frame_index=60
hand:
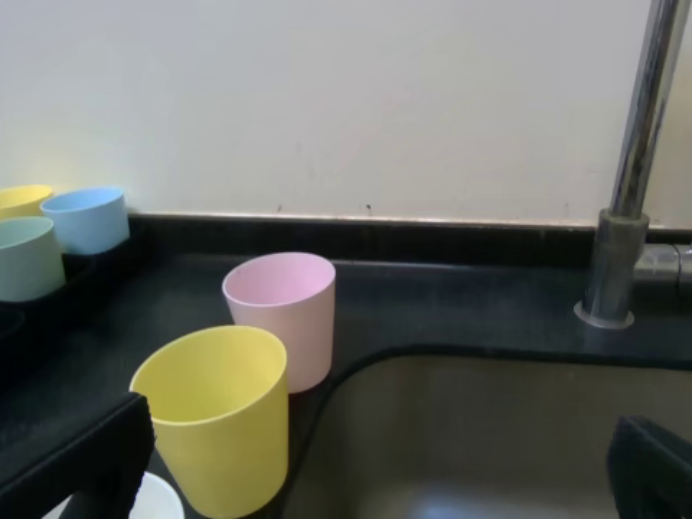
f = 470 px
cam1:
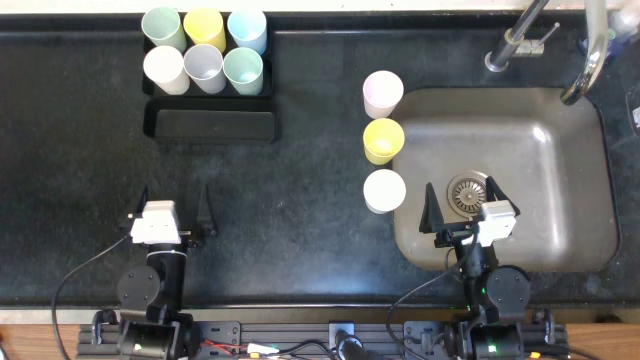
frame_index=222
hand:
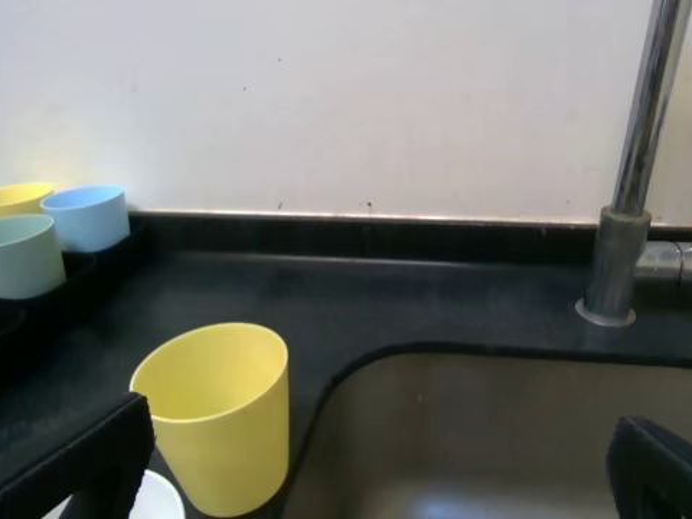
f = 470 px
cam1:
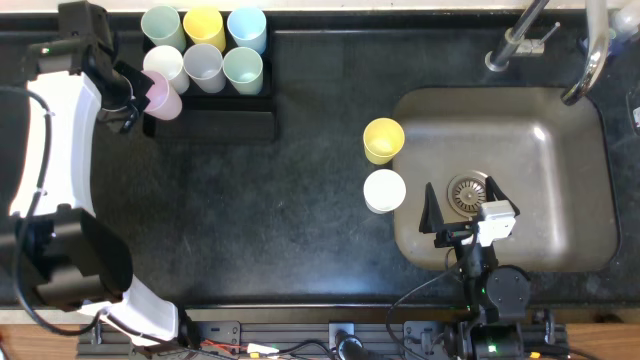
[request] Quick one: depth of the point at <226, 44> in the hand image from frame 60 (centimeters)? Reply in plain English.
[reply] 47.2 cm from the camera.
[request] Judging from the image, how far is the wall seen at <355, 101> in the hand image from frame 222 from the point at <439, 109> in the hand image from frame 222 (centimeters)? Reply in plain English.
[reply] approx 8.5 cm
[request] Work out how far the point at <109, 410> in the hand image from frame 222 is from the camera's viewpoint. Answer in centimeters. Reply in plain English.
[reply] It's roughly 9.0 cm from the lens.
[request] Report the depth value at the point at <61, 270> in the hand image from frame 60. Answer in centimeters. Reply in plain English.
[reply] Close to 45.5 cm.
